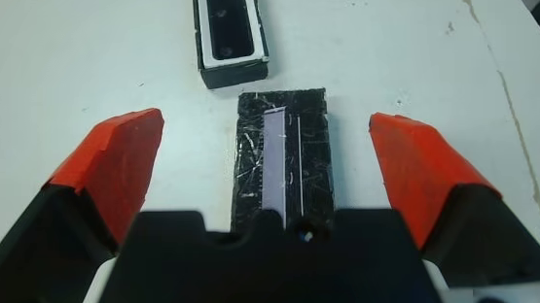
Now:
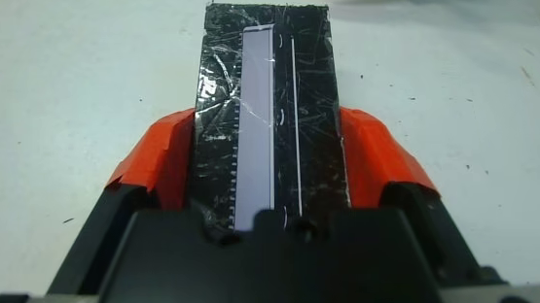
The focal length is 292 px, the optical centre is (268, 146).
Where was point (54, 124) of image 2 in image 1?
[112, 39]
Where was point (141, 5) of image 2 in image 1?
out of view
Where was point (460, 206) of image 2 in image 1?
[342, 21]
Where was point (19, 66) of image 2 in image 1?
[79, 16]
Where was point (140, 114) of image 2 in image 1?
[153, 21]
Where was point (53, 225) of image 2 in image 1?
[130, 80]
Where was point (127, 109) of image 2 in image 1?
[145, 21]
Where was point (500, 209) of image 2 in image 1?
[368, 16]
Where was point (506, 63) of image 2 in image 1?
out of view
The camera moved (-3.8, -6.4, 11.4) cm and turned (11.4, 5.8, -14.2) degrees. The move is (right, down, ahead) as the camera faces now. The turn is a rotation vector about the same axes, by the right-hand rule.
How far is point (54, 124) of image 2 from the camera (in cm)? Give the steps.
Match in image 1: (112, 39)
Lens distortion: small
Corrected for the turn = (112, 39) rotated by (-11.4, -5.8, 14.2) degrees = (108, 59)
Parallax in y = 59 - 124 = -65 px
Pixels from centre = 59 - 146 = -87 px
Depth = (focal length * move down - pixels from centre * move ahead) / parallax = (292 * (-6.4) - (-87) * 11.4) / (-65) = (-1868.8 - (-991.8)) / (-65) = -877 / (-65) = 13.5 cm
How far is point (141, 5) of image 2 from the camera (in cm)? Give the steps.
Match in image 1: out of view, so can't triangulate
Estimated depth: about 19.3 cm
